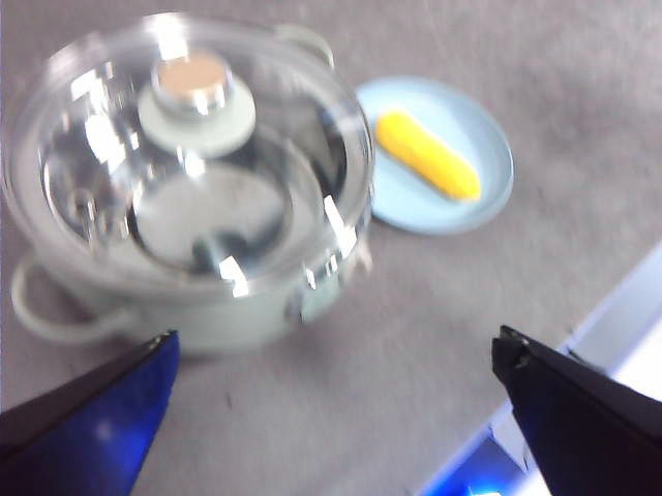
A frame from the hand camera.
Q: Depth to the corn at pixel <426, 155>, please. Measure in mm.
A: Around 479mm
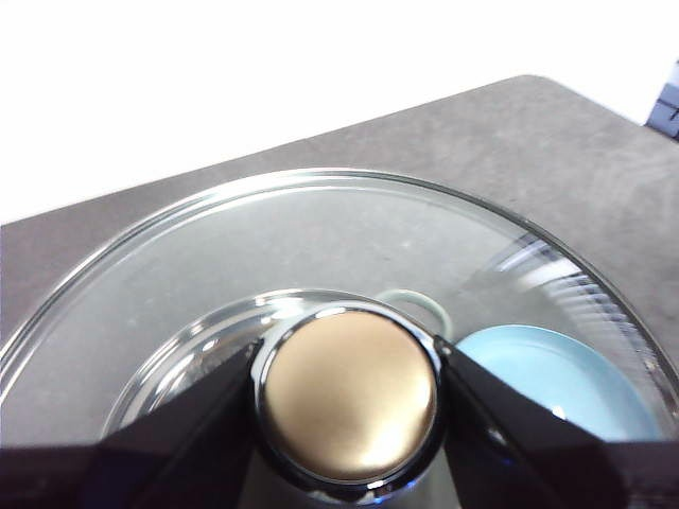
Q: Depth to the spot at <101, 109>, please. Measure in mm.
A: Around 578mm
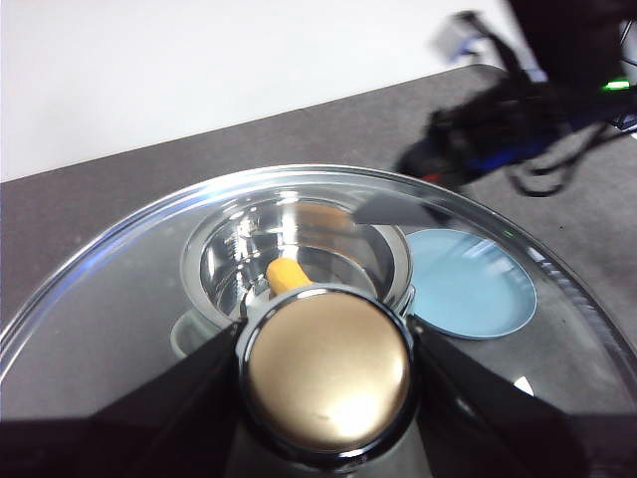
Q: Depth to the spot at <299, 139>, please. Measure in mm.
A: Around 865mm
